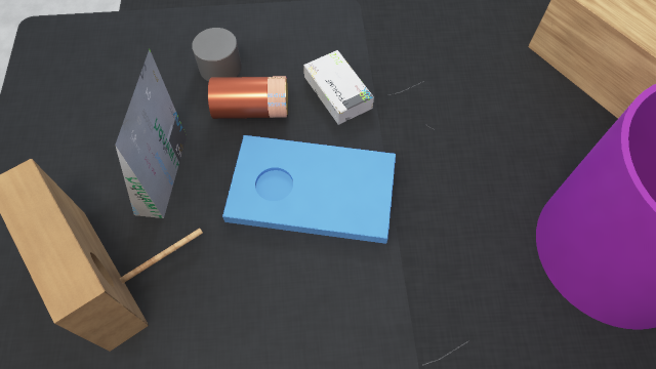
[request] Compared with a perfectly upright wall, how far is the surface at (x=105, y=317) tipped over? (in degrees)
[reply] 0
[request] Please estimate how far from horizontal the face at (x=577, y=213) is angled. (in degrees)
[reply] 90
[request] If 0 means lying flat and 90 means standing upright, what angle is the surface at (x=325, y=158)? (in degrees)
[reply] 0
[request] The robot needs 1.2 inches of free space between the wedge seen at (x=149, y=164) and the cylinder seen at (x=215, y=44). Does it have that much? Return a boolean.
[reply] true
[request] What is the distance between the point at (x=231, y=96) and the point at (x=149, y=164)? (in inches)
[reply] 3.5
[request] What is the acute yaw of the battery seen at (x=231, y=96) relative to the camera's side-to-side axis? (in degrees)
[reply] 2
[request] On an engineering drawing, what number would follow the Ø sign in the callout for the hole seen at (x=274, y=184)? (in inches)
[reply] 1.1
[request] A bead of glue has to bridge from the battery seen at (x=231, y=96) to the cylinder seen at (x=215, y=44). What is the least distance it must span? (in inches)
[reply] 0.5
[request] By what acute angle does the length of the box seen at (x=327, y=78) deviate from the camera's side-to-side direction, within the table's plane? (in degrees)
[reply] 60
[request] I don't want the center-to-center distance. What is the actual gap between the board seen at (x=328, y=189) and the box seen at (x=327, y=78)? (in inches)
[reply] 1.1
